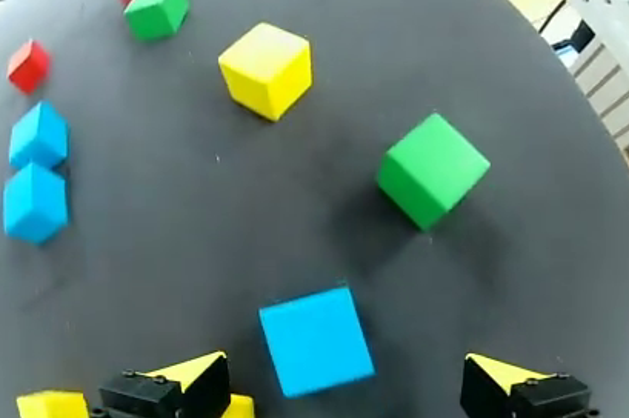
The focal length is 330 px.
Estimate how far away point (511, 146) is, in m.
0.150
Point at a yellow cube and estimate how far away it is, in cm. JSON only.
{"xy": [265, 65], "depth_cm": 11.7}
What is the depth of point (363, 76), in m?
0.154
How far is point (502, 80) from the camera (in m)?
0.160
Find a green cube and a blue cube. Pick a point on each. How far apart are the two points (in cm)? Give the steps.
Green cube: at (429, 171), depth: about 11.1 cm
Blue cube: at (314, 332), depth: about 9.9 cm
Difference across the image: about 6.7 cm
Depth difference = 11.1 - 9.9 = 1.2 cm
Total distance = sqrt(difference across the image^2 + depth difference^2) = sqrt(6.7^2 + 1.2^2) = 6.8 cm
